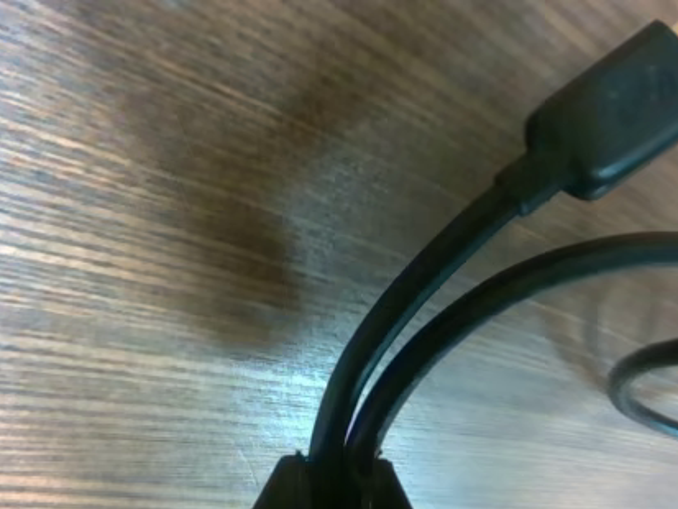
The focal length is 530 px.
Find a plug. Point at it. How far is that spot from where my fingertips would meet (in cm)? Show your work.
Where the fingertips would meet: at (330, 485), depth: about 9.5 cm
Plug: at (668, 79), depth: about 7.7 cm
Forward = object depth - fingertip depth = 7.7 - 9.5 = -1.8 cm
Right of the fingertips: about 5.0 cm
Down from the fingertips: about -6.6 cm
Distance = sqrt(forward^2 + right^2 + down^2) = sqrt((-1.8)^2 + 5.0^2 + (-6.6)^2) = 8.5 cm
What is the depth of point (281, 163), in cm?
8.6
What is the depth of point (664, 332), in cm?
15.9
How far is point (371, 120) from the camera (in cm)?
8.7
